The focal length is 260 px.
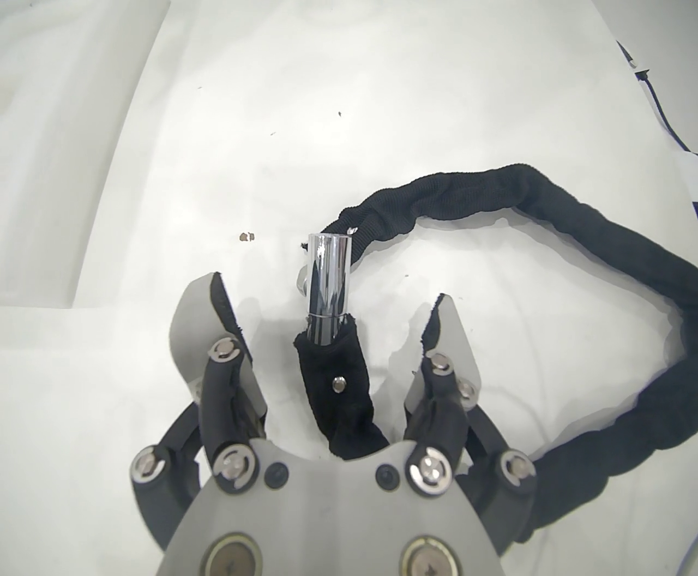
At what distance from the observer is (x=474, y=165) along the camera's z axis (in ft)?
0.52

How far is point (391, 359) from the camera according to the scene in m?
0.14

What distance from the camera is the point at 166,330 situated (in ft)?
0.49

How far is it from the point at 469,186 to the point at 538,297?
0.07 metres

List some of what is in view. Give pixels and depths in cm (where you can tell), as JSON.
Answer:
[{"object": "black cable", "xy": [658, 106]}, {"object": "black sleeve", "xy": [341, 399], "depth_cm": 11.4}]

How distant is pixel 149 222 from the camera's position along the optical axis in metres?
0.17

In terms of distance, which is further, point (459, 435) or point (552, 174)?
point (552, 174)

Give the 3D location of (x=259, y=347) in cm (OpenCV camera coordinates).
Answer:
(-4.1, 3.1, 14.4)

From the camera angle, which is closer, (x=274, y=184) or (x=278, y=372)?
(x=278, y=372)

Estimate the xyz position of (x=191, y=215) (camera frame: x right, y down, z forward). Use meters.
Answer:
(-0.093, -0.050, 0.167)

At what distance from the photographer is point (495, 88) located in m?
0.17

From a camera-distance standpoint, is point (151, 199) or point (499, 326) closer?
point (499, 326)

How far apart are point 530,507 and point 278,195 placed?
0.579 feet

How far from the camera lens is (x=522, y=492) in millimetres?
63

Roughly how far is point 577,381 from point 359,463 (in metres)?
0.14

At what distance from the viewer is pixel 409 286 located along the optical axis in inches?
5.72

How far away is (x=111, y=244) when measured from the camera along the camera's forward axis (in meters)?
0.17

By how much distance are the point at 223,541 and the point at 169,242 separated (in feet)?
0.54
